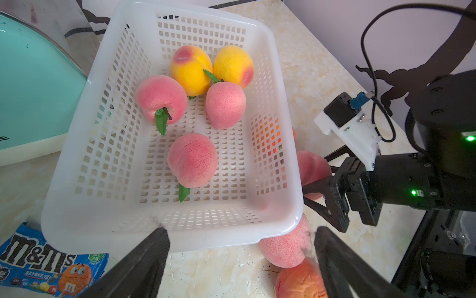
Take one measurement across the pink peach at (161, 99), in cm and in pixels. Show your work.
True span ≈ 6.8 cm
Edge pixels: (143, 111), (182, 87)
Span in pixels = √((182 − 143)² + (111 − 87)²) = 46 px
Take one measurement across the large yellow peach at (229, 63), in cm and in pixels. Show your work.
True span ≈ 7.5 cm
Edge pixels: (215, 58), (253, 72)
Span in pixels = √((253 − 215)² + (72 − 58)²) = 40 px
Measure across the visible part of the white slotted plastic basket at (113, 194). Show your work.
True span ≈ 26.6 cm
Edge pixels: (68, 132), (288, 115)
Span in pixels = √((288 − 68)² + (132 − 115)²) = 221 px
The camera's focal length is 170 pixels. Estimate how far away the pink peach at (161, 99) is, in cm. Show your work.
Distance = focal length × true span / span in pixels = 170 × 6.8 / 46 = 25.1 cm
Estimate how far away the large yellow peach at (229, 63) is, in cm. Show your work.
Distance = focal length × true span / span in pixels = 170 × 7.5 / 40 = 31.9 cm
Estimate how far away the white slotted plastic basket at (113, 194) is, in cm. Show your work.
Distance = focal length × true span / span in pixels = 170 × 26.6 / 221 = 20.5 cm
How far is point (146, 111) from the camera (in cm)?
25.3
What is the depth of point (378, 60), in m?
0.502
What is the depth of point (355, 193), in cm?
20.1
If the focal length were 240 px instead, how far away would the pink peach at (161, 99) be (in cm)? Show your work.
Distance = focal length × true span / span in pixels = 240 × 6.8 / 46 = 35.5 cm
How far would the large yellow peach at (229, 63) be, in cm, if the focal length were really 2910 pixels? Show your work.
Distance = focal length × true span / span in pixels = 2910 × 7.5 / 40 = 545.6 cm
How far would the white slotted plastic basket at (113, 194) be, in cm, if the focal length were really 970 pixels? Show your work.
Distance = focal length × true span / span in pixels = 970 × 26.6 / 221 = 116.8 cm
